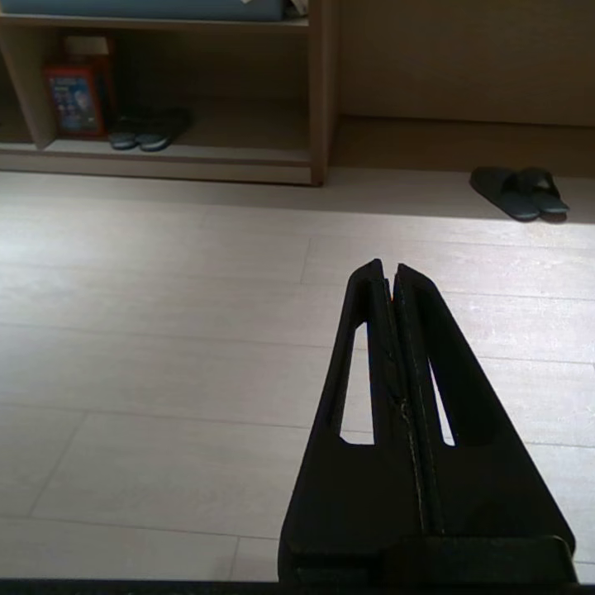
For the slippers at (517, 197) to come early in a sideways sweep across the picture, which side should the sweep start on, right or left?
right
Would the slippers at (517, 197) be on the left or right hand side of a person facing the camera head-on?
left
